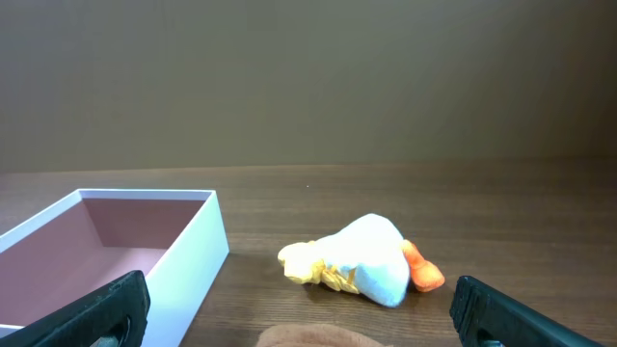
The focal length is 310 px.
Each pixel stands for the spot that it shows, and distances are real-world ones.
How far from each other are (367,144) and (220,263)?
1.185 feet

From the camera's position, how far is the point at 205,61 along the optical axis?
1.835ft

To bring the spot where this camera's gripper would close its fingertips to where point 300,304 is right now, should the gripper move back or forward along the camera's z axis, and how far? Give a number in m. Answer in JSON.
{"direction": "forward", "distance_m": 0.228}

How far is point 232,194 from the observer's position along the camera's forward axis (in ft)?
1.791

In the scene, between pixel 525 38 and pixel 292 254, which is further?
pixel 525 38

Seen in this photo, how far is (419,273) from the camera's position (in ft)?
0.953

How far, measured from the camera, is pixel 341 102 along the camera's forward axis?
0.575m

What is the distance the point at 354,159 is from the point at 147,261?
402mm

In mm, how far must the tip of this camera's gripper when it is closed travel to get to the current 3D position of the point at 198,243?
259

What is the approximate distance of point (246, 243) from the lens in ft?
1.373

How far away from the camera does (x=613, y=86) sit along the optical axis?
0.524 meters

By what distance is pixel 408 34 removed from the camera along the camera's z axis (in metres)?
0.512

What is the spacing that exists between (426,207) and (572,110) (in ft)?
1.120

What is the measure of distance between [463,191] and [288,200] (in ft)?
0.932

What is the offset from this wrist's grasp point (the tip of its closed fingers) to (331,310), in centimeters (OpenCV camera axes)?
(2.6, 10.3, 21.7)

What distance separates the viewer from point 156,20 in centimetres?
53.3

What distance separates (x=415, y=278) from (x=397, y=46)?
1.278 ft

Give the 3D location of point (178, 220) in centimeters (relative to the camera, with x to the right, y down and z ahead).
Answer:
(-15.8, 6.0, 38.9)

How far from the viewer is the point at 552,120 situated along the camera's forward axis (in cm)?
55.9

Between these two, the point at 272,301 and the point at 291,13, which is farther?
the point at 291,13

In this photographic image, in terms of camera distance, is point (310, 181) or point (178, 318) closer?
point (178, 318)

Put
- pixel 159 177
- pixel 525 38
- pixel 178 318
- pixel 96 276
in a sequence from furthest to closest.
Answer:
pixel 159 177 → pixel 525 38 → pixel 96 276 → pixel 178 318

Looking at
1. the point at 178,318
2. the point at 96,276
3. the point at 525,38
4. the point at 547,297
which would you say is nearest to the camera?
the point at 178,318

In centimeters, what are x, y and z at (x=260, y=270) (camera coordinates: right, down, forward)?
(-5.3, 11.6, 37.1)

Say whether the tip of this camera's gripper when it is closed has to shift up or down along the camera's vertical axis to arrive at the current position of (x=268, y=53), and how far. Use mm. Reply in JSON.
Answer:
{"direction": "up", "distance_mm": 242}

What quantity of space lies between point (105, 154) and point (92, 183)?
2.93 inches

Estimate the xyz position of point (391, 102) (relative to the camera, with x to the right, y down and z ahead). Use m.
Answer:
(0.157, -0.127, 0.567)
